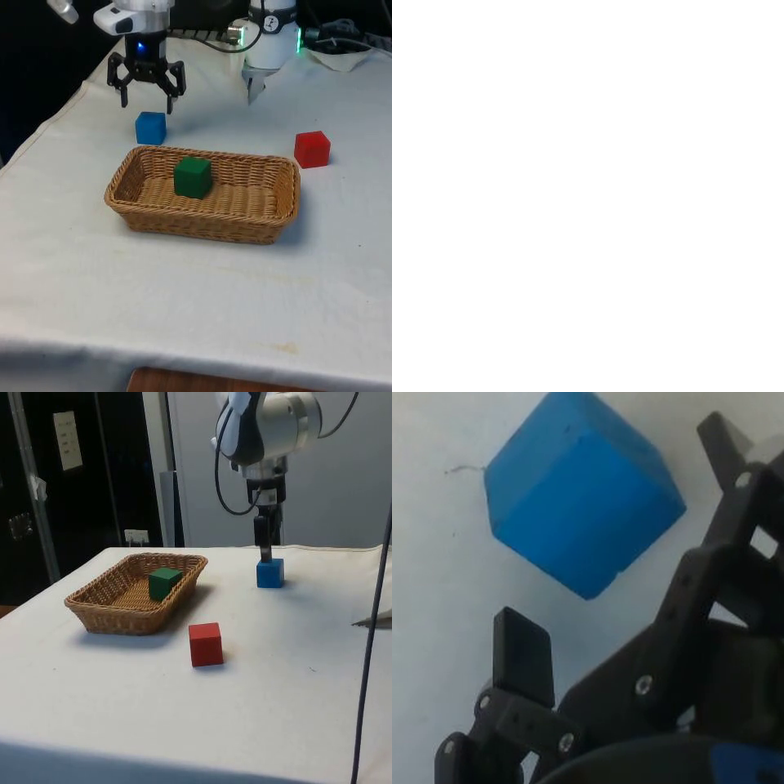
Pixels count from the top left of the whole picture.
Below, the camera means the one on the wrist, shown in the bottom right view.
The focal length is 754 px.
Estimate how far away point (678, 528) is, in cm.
32.1
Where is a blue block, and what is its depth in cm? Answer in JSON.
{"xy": [585, 499], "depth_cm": 25.3}
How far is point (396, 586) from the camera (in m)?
0.332
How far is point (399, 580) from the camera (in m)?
0.329
